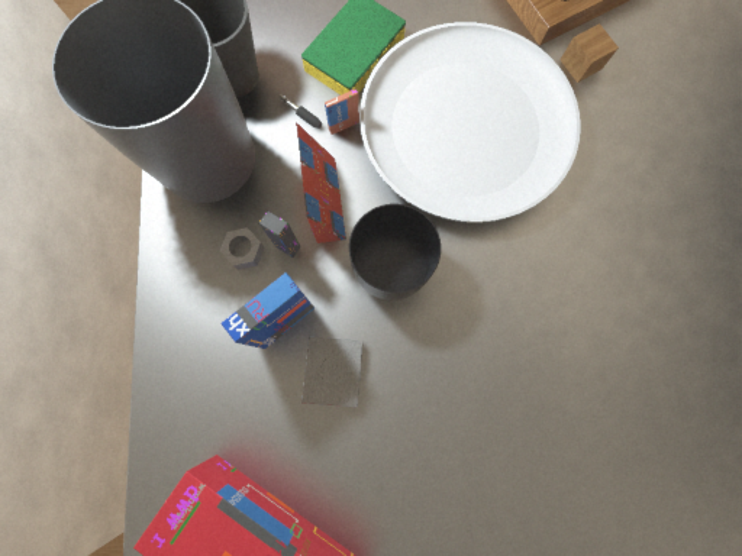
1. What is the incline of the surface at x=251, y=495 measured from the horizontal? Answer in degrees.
Around 90°.
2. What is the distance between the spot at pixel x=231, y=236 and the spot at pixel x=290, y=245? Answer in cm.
Around 7.1cm.
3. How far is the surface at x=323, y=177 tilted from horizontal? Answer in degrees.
Around 69°.
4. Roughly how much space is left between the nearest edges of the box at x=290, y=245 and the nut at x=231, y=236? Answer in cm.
Around 1.3cm.
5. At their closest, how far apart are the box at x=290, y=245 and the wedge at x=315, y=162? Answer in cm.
Around 1.9cm.
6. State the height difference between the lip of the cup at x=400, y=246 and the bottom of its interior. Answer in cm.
Around 6.3cm.
